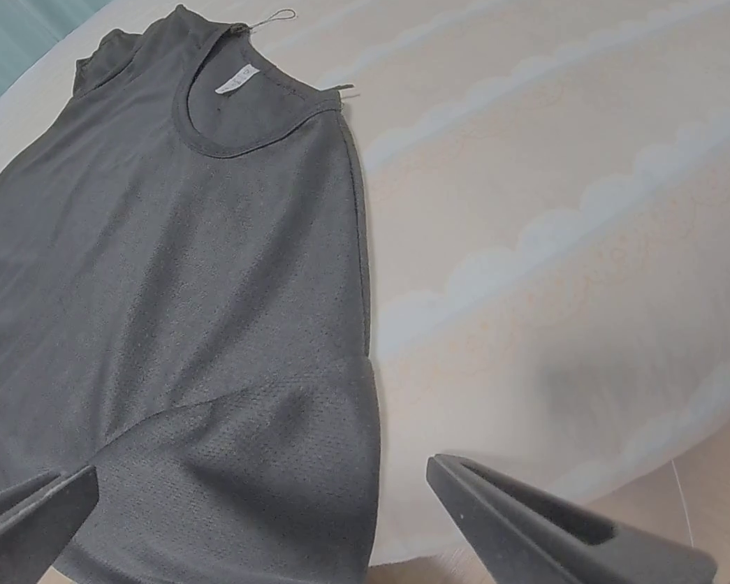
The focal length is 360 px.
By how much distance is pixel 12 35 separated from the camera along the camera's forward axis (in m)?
0.852

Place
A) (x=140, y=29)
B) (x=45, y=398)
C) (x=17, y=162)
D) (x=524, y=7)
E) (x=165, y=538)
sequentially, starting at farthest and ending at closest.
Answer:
1. (x=140, y=29)
2. (x=17, y=162)
3. (x=524, y=7)
4. (x=45, y=398)
5. (x=165, y=538)

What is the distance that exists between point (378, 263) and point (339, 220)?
0.082 feet

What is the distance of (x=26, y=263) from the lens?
0.194 metres

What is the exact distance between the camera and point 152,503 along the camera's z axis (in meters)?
0.103

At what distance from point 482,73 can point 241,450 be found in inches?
7.87

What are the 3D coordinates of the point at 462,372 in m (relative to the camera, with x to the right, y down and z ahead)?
(0.031, 0.025, 0.115)

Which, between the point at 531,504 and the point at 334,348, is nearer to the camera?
the point at 531,504

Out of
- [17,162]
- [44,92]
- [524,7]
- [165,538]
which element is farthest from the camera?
[44,92]

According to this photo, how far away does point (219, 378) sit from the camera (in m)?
0.125

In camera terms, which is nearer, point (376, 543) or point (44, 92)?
point (376, 543)

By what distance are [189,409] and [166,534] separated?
48 mm

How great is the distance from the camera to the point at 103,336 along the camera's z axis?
14.5 cm

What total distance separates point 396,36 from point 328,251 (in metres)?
0.161

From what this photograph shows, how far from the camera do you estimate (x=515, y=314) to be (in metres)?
0.118

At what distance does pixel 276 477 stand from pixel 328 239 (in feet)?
0.293

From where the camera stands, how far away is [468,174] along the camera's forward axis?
0.145 meters

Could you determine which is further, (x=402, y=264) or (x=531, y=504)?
(x=402, y=264)

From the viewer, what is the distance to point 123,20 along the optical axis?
1.611 feet

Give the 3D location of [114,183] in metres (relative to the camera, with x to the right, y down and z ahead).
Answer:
(-0.171, -0.079, 0.207)

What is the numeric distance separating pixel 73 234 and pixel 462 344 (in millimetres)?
247

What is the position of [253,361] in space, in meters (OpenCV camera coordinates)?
(-0.040, 0.026, 0.126)

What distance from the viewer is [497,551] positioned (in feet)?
0.219
